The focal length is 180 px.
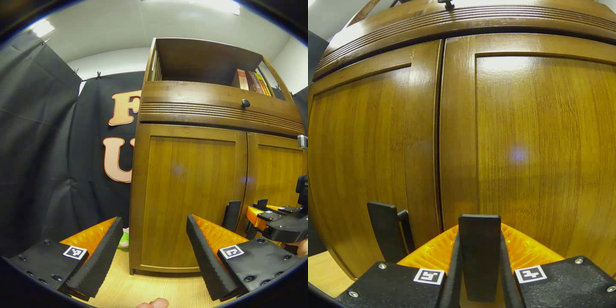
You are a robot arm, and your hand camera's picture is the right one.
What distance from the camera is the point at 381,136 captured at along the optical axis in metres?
0.181

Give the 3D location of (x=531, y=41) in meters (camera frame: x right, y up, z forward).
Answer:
(0.073, 0.138, 0.136)

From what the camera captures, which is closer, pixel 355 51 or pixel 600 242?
pixel 600 242

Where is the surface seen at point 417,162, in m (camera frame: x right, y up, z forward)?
(-0.046, -0.010, 0.173)

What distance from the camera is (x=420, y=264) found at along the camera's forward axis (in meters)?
0.078

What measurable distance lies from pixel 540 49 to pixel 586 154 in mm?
132

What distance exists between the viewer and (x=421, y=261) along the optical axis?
8.2 cm

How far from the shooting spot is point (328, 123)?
0.662ft

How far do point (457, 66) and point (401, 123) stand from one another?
0.092 m

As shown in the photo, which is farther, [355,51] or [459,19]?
[355,51]

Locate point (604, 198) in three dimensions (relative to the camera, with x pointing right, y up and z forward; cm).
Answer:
(14.0, -5.3, 12.3)

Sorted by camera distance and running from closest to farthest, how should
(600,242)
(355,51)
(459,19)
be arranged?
(600,242) < (459,19) < (355,51)

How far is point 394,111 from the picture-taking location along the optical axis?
177 mm

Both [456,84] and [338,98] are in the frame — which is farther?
[338,98]

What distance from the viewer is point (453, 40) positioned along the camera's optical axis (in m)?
0.158

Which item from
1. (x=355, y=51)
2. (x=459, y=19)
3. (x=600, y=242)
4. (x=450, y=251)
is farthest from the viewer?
(x=355, y=51)

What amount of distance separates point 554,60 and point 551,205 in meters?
0.165

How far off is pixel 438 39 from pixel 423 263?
0.837ft

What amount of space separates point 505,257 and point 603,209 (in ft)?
0.402

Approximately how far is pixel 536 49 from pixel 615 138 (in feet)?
0.438

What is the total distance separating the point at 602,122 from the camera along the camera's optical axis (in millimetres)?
122

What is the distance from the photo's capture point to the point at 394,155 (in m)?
0.179

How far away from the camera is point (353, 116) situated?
0.190 m
